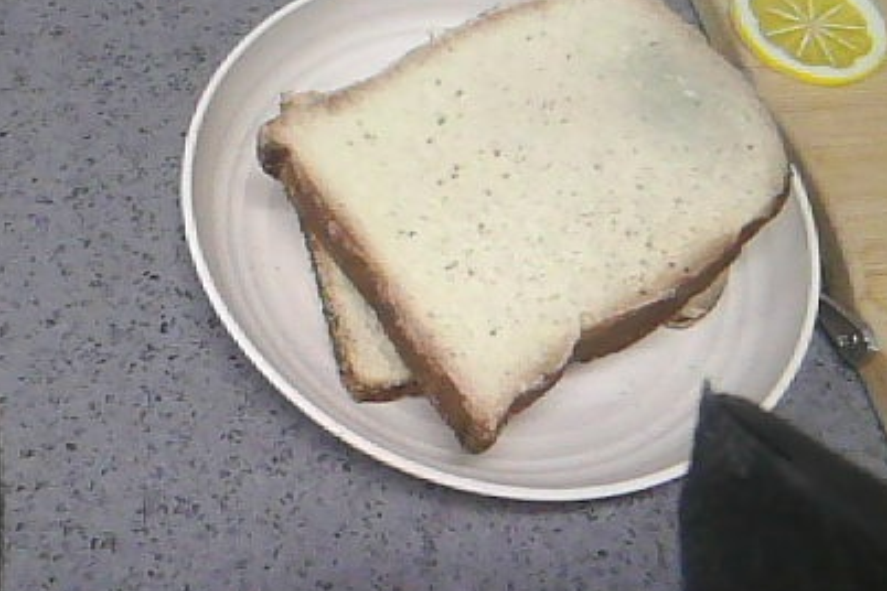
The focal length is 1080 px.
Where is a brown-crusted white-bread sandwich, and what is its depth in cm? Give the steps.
Position in the image: (552, 173)
Endpoints: (442, 35), (649, 329)
Apparent size = sqrt((649 - 442)^2 + (329 - 35)^2) = 360 px
Real size ≈ 10.6 cm
Distance from the camera = focal length * real size / apparent size = 1080 * 10.6 / 360 = 31.8 cm
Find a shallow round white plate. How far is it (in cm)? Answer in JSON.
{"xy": [612, 431], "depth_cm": 31.7}
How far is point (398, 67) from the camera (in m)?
0.323
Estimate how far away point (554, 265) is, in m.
0.294
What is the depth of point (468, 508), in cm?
30.5
